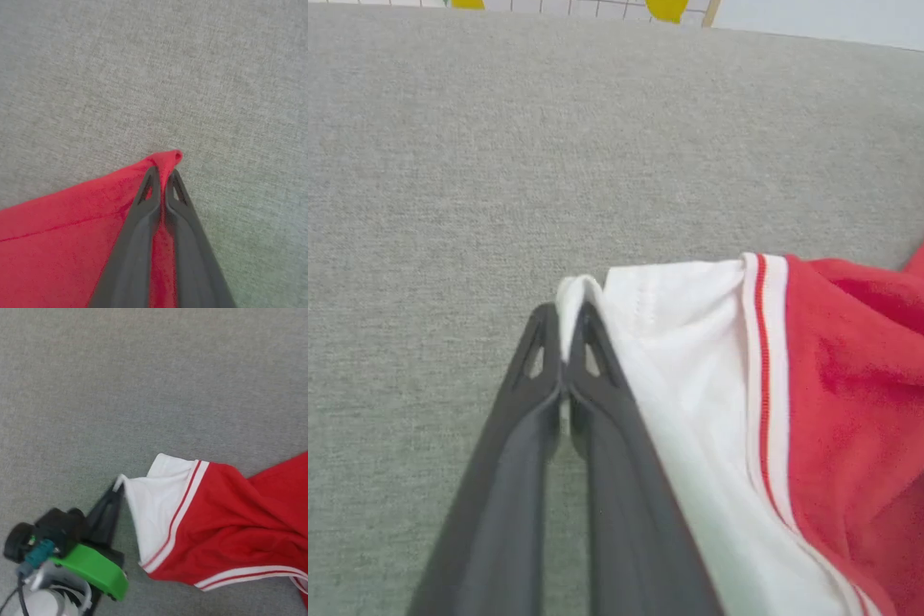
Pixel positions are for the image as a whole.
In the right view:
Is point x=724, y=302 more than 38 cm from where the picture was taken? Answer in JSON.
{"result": false}
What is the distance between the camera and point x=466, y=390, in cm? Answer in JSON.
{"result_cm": 14.5}
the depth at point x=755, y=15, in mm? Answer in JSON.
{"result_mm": 1042}
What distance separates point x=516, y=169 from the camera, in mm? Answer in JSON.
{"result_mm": 203}
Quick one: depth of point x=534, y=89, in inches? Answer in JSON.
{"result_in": 9.6}
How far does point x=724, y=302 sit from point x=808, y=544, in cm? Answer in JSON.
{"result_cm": 8.0}
